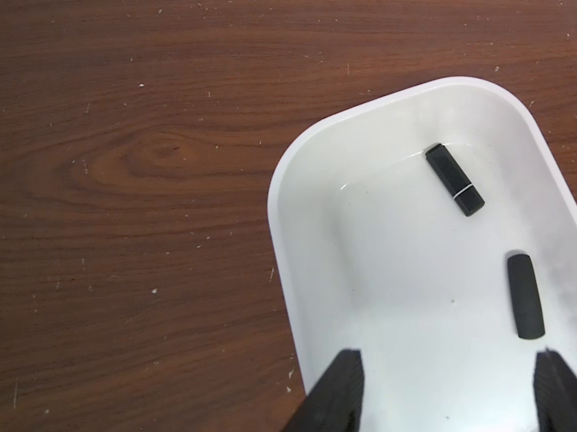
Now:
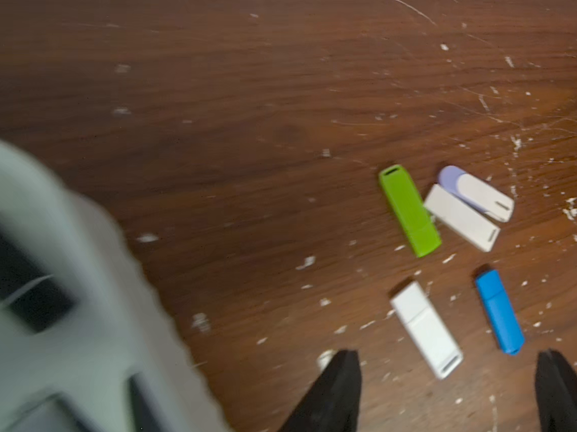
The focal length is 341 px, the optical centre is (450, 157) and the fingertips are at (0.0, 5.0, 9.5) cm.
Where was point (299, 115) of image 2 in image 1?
out of view
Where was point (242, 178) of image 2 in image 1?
[566, 141]
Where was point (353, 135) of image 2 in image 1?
out of view
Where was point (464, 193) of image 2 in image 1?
out of view
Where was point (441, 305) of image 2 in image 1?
out of view
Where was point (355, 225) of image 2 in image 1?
out of view
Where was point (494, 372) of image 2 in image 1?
out of view
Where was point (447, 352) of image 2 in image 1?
out of view
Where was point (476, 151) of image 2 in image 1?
out of view
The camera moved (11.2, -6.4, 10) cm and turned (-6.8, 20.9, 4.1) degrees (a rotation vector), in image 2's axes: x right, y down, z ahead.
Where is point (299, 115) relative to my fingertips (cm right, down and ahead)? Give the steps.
In image 1: out of view, so can't triangulate
Depth ≈ 22.2 cm
Right of the camera = (x − centre x) × depth ÷ focal length = (299 − 450) × 22.2 ÷ 341 = -9.8 cm
Down from the camera = (y − centre y) × depth ÷ focal length = (115 − 157) × 22.2 ÷ 341 = -2.7 cm
From the fingertips = (right, down, depth) − fingertips = (-9.8, -2.7, 22.2) − (0.0, 5.0, 9.5) = (-9.8, -7.7, 12.7) cm
If I closed now, would that point be between the fingertips? no
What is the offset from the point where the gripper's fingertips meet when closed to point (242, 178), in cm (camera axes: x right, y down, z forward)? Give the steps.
In image 1: (566, 141)
Lens distortion: small
With the camera's turn undone = (566, 141) rotated by (6.8, -20.9, -4.1) degrees = (435, 98)
Parallax in x = 435 − 242 = 193 px
Pixels from centre = 435 − 450 = -15 px
Depth = (focal length × move right − pixels from centre × move ahead) ÷ parallax = (341 × 11.2 − (-15) × 10) ÷ 193 = (3819.2 − (-150)) ÷ 193 = 3969.2 ÷ 193 = 20.6 cm
Right of the camera ≈ -12.6 cm
Down from the camera ≈ 1.1 cm
From the fingertips = (right, down, depth) − fingertips = (-12.6, 1.1, 20.6) − (0.0, 5.0, 9.5) = (-12.6, -3.9, 11.1) cm
If I closed now, would that point be between the fingertips? no
